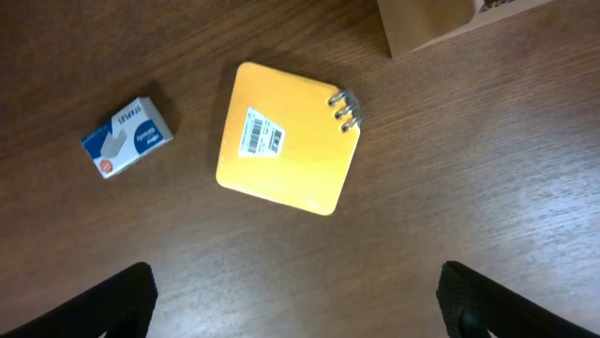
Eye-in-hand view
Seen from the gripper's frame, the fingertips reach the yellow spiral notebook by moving 0.00 m left, 0.01 m up and 0.10 m forward.
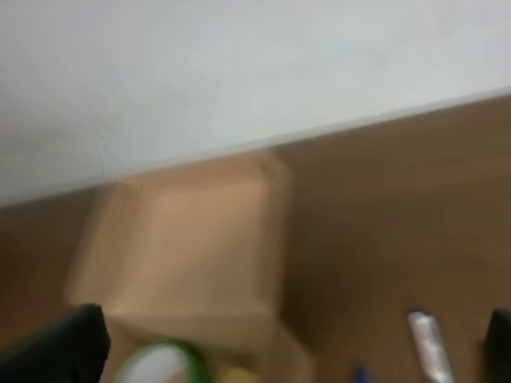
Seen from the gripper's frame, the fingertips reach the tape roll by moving 0.14 m left, 0.29 m down and 0.22 m forward.
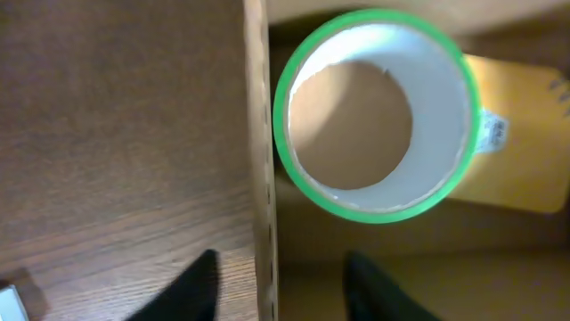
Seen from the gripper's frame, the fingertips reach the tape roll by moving 0.05 m right, 0.06 m up and 0.07 m forward.
